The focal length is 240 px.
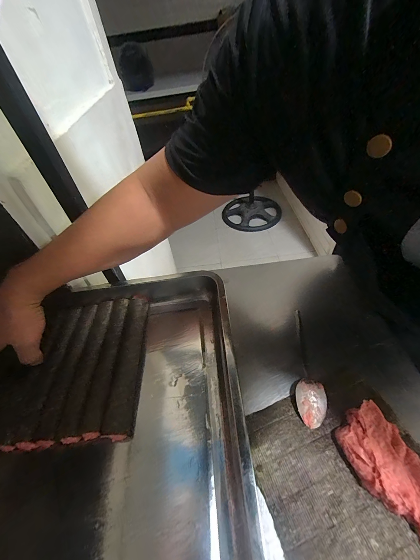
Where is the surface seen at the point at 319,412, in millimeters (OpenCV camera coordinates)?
(137, 166, 296)

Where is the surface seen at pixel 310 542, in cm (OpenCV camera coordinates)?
(9.7, 25.2, 22.8)

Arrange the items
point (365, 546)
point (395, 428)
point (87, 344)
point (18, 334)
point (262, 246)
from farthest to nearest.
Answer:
point (262, 246)
point (87, 344)
point (18, 334)
point (395, 428)
point (365, 546)

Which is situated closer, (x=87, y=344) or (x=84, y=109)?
(x=87, y=344)

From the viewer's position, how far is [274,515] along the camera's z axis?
0.243m

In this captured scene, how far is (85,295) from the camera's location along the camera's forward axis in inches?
17.16

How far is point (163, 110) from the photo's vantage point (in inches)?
69.07

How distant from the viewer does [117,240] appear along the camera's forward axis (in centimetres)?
32.4

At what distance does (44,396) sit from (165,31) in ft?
9.387

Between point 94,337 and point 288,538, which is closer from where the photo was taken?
point 288,538

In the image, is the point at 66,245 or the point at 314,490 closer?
the point at 314,490

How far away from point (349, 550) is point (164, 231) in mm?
399

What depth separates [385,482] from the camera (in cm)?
23.3

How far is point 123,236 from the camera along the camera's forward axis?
1.065ft

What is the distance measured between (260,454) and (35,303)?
1.124ft

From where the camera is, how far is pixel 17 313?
0.311 metres

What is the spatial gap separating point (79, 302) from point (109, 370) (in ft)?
0.510

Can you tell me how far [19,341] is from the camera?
0.316m

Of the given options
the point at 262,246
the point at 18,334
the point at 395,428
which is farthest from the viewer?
the point at 262,246

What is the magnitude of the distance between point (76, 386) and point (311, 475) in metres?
0.313

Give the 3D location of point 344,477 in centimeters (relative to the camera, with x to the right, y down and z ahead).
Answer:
(14.6, 21.5, 25.8)

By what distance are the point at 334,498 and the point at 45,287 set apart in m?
0.422

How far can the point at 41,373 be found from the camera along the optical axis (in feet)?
1.138
